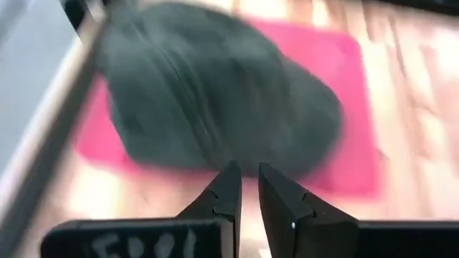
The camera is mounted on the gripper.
Left or right of the claw is the pink tray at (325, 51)? Reply in plain English.
Answer:
Pretty sure it's right.
